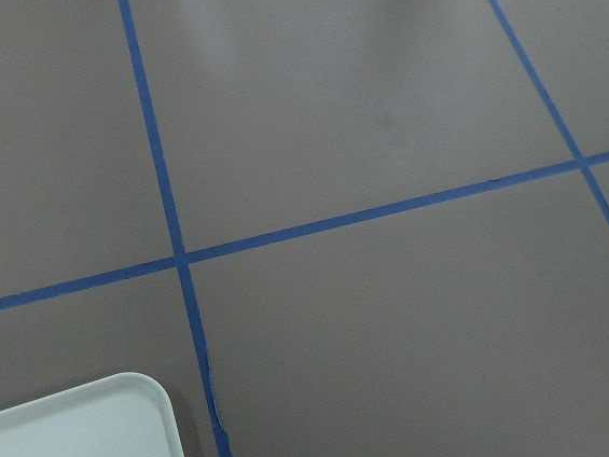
* **the spot at 101,278 depth from viewpoint:** 410 mm
* **measured distance the spot at 406,50 to the spot at 178,383:** 399 mm
* **true distance the spot at 101,278 to the spot at 119,260:** 20 mm
* **distance between the spot at 606,113 and the spot at 520,435:** 347 mm
